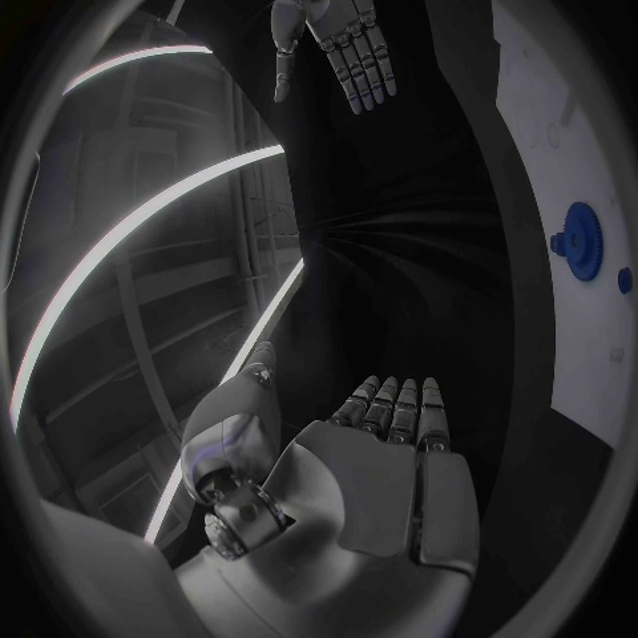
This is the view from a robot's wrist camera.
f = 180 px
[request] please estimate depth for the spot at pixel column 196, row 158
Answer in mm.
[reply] The spot at pixel column 196, row 158 sits about 1477 millimetres away.
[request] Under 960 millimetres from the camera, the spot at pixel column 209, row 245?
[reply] no
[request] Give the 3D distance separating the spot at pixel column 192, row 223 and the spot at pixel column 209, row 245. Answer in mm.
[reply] About 287 millimetres.
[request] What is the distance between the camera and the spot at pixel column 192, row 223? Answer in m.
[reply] Close to 1.544 metres.
